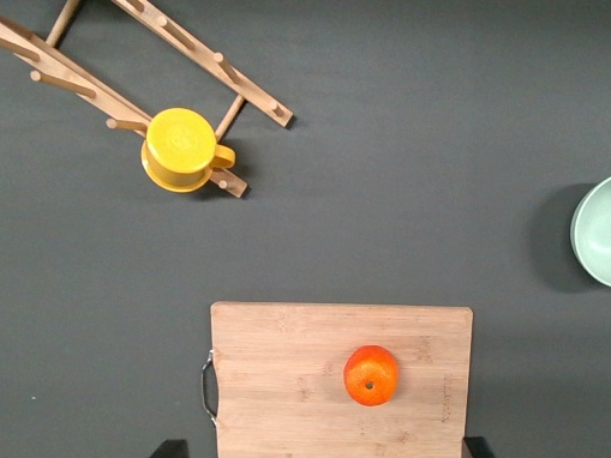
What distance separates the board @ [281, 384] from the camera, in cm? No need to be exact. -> 61 centimeters
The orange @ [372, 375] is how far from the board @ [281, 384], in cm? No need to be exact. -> 14 centimeters
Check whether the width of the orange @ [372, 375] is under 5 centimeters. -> No
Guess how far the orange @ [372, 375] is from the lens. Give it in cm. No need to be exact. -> 54 centimeters
